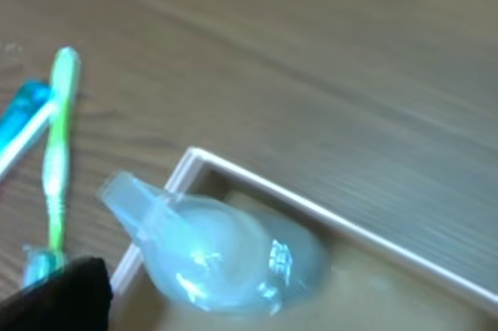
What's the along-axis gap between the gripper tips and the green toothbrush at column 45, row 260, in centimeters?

Roughly 17.1 centimeters.

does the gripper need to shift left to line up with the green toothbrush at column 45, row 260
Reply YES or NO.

YES

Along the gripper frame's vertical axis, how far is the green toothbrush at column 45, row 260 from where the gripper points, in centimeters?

Down by 14.8 centimeters.

